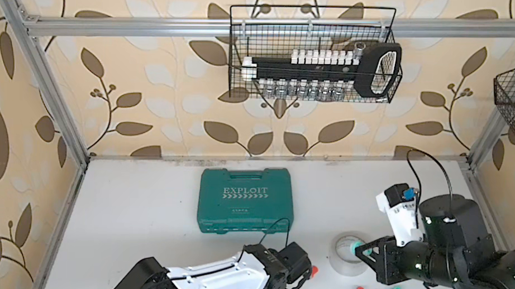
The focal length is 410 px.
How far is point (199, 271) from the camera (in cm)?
56.2
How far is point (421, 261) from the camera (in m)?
0.577
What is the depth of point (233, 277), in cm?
59.3
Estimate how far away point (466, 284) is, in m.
0.496
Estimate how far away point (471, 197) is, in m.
1.139
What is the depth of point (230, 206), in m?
1.066
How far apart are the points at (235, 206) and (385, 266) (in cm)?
52.2
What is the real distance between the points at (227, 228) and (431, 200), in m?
0.572
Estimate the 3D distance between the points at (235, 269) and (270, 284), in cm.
8.8
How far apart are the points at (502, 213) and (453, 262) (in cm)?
80.0
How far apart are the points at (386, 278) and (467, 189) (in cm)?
69.7
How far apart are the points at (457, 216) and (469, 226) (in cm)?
2.3
